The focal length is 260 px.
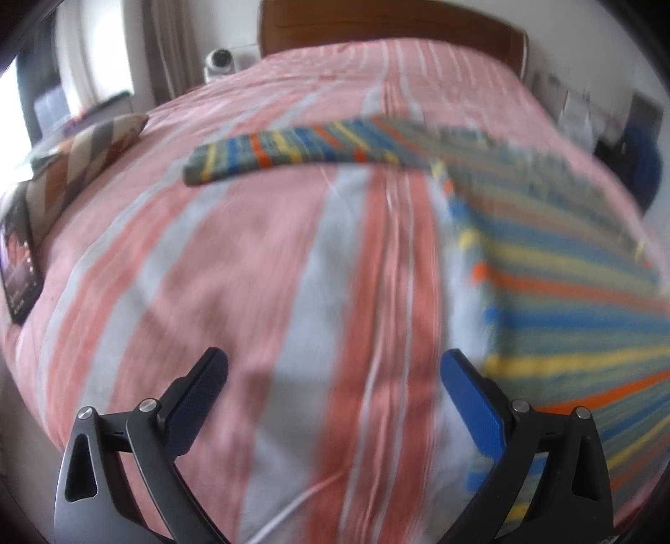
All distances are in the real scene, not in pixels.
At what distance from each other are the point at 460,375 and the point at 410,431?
3.4 centimetres

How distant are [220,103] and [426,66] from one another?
3.579ft

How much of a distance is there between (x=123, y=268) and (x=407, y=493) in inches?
8.51

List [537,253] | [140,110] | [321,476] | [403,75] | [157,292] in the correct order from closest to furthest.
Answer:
[321,476], [157,292], [537,253], [403,75], [140,110]

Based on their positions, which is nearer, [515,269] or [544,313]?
[544,313]

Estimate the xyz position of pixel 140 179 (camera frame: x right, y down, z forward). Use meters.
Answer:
(-0.226, -0.115, 0.228)

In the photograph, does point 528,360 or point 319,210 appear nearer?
point 528,360

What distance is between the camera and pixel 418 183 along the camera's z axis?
0.673 ft

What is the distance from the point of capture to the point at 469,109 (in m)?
0.47

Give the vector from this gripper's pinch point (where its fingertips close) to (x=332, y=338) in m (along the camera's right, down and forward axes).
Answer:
(0.000, -0.006, -0.011)

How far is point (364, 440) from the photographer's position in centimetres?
9.1

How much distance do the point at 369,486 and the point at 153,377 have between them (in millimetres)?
113

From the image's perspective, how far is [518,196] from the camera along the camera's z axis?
210mm

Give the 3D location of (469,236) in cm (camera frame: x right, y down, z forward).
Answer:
(9.5, -2.8, 15.9)

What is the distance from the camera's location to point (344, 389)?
4.12 inches

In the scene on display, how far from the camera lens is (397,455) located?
87 mm

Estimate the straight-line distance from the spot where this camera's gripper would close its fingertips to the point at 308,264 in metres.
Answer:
0.05

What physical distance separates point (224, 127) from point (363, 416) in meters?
0.39

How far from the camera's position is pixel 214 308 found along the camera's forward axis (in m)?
0.13

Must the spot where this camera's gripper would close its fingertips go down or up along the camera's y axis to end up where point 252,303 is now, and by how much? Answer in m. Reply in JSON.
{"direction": "up", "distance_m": 0.021}

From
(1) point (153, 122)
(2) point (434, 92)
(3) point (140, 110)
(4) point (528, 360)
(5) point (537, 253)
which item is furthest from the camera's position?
(3) point (140, 110)

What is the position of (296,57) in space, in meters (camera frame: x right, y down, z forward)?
(-0.211, -1.290, 1.099)

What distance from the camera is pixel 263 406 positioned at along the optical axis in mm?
99

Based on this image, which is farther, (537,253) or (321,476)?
(537,253)

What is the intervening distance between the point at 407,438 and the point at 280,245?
12.7 centimetres

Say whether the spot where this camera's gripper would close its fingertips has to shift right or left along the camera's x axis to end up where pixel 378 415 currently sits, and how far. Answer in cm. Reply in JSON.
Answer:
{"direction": "right", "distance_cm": 2.0}

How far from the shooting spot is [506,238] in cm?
16.5
